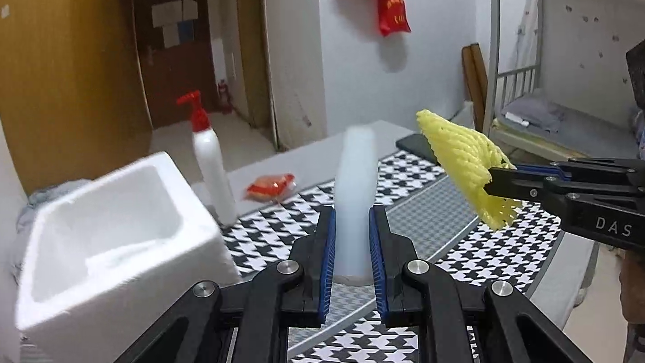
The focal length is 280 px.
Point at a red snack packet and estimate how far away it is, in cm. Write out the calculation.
Location: (271, 185)
Edge pixels: (245, 190), (294, 185)
Apparent size = √((294 - 245)² + (190 - 185)²) = 49 px
True size ≈ 8.4 cm
Distance from the camera = focal length · true size / apparent size = 280 · 8.4 / 49 = 48.0 cm
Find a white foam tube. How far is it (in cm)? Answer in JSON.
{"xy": [356, 189], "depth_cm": 12.9}
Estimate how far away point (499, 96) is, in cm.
153.0
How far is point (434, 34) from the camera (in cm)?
185.9
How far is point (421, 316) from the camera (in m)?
0.065
